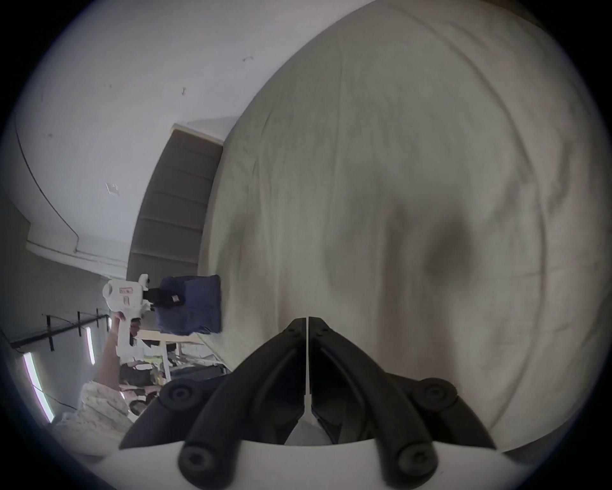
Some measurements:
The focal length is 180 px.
the spot at (452, 303) depth (from camera) ... 103 mm
Euclidean distance the spot at (359, 195) to the spot at (460, 225) ... 108 mm
lens-to-spot at (219, 220) distance ... 581 mm
the spot at (235, 364) or the spot at (359, 195) farther away ... the spot at (235, 364)
viewer distance to the spot at (460, 225) ... 109 mm
the spot at (425, 264) depth value ... 127 mm
depth of the spot at (363, 368) ... 56 mm
dist the spot at (235, 364) to the spot at (363, 368) ... 409 mm
